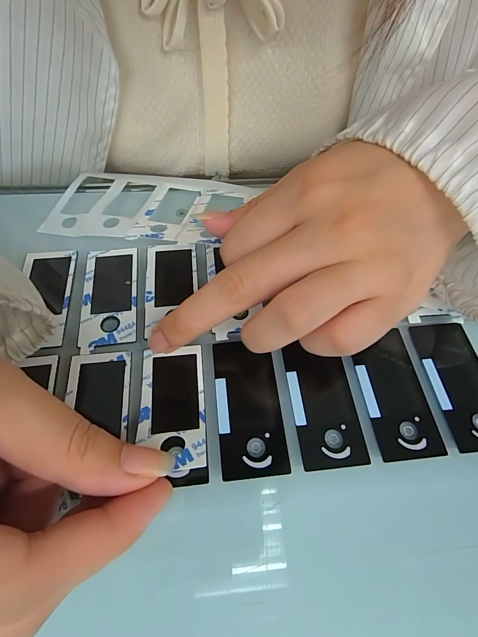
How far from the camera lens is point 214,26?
17.7cm

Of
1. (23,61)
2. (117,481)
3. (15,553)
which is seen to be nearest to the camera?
(15,553)

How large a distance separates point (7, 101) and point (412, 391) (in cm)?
27.0

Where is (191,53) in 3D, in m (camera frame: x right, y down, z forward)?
(-0.027, -0.153, 0.189)

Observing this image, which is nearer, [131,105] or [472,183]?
[472,183]

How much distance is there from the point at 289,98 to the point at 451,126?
0.113m

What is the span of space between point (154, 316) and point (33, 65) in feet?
0.504

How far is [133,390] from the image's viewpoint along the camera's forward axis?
0.477ft

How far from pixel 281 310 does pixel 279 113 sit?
16.4cm

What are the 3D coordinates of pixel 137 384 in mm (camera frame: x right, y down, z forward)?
(-46, 30, 147)

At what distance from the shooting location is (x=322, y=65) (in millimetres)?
190

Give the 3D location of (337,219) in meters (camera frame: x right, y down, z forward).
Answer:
(0.035, -0.035, 0.118)

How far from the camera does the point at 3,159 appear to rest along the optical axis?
210 mm

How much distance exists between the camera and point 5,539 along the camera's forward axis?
0.257 feet

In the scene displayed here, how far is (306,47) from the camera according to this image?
0.183 meters

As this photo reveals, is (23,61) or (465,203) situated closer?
(465,203)

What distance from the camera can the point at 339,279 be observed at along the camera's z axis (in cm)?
11.6

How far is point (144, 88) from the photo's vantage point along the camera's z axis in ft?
0.628

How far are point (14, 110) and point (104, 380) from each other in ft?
0.577

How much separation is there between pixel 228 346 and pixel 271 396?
0.101 feet

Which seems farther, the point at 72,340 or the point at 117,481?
the point at 72,340

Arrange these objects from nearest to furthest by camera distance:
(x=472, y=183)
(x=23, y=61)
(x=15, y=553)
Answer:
(x=15, y=553) → (x=472, y=183) → (x=23, y=61)

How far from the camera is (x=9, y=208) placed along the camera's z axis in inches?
8.47
